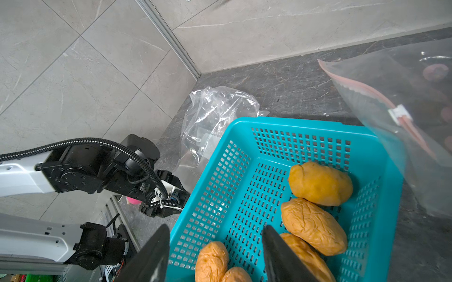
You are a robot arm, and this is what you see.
Is the gap between the gripper fingertips and the potato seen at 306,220 at most 0.4 m, measured in a straight line? Yes or no?
yes
Which lateral side of the fingertips, as seen in the photo, is the teal perforated plastic basket seen at 242,190 on?
right
If a person carried the potato to the teal perforated plastic basket seen at 242,190, would they be moving it farther from the camera or closer to the camera?
farther
